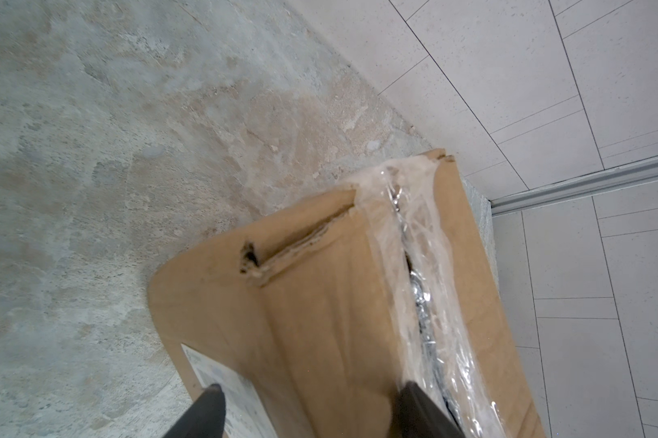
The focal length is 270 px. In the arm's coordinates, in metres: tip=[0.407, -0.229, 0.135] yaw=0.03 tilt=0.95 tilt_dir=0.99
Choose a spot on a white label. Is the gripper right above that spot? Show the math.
White label: at (238, 393)
Going straight down, the gripper lands at: (308, 399)
Gap right in the image ≈ -0.017 m
Gap up in the image ≈ 0.001 m
Image right, in the arm's axes = (cos(yaw), sin(yaw)) = (cos(0.03), sin(0.03)) = (1.000, 0.030)
Image up, in the arm's axes = (-sin(yaw), cos(yaw)) = (-0.030, 1.000)
Move = gap right × image right + gap up × image up = -0.017 × (1.000, 0.030) + 0.001 × (-0.030, 1.000) = (-0.017, 0.000) m
Goal = tip + move = (0.407, -0.229) + (-0.017, 0.000) = (0.390, -0.229) m
Distance to move = √((-0.017)² + 0.000²) = 0.017 m
Lined up (within 0.02 m)? 0.017 < 0.02, so yes
